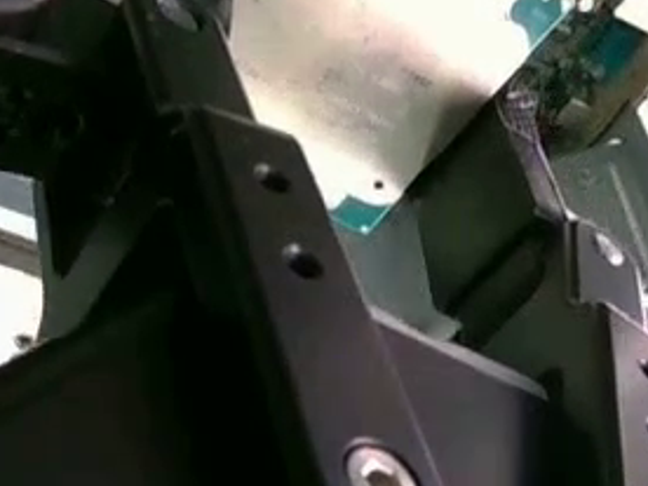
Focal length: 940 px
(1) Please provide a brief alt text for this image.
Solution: Close view of dark brackets beside a pale panel with teal corners
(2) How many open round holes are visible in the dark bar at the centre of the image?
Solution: Two
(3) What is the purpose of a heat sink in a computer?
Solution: A heat sink draws heat away from a component, such as the processor, and releases it into the surrounding air.
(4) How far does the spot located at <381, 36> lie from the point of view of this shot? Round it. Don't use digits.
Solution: fifteen centimetres
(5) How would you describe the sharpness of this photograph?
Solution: Somewhat soft and blurry
